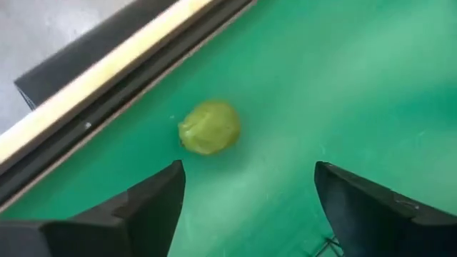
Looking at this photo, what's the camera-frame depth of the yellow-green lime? 17.8 cm.
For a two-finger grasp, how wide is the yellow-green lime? 5.1 cm.
